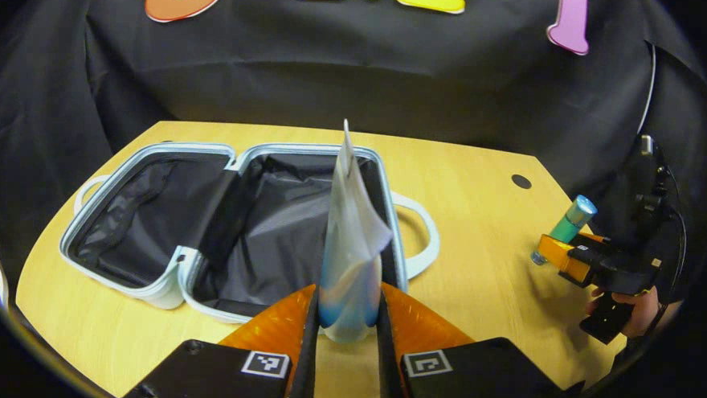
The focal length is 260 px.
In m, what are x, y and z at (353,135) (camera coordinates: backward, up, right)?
(-0.575, 0.167, 0.001)

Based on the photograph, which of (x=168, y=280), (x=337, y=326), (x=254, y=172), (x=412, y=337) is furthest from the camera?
(x=254, y=172)

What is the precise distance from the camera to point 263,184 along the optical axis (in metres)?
0.40

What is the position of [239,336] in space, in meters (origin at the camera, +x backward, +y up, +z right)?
(-0.082, -0.064, -0.045)

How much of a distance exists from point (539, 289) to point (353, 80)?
561mm

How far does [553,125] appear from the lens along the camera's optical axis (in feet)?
1.61

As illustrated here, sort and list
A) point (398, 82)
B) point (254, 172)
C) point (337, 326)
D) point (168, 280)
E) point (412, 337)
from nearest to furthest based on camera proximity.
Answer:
point (412, 337) < point (337, 326) < point (168, 280) < point (254, 172) < point (398, 82)

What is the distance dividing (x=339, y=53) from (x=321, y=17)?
0.10 m

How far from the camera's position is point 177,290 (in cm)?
21.6

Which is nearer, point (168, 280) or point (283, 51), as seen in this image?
point (168, 280)

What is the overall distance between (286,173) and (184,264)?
0.815ft

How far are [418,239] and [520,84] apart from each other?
46.5cm

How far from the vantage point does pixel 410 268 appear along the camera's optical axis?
0.876ft

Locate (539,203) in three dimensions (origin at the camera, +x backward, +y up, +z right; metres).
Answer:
(-0.446, -0.020, 0.402)

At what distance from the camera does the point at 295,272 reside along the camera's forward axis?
0.941ft

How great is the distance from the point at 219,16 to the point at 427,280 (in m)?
0.69

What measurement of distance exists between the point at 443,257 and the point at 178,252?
0.34m

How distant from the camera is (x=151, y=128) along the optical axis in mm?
548

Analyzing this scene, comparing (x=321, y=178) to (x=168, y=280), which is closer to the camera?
(x=168, y=280)

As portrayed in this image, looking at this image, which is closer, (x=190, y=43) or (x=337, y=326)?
(x=337, y=326)

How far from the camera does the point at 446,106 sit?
508 mm

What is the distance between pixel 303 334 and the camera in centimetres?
9.0

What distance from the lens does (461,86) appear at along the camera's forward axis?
18.35 inches
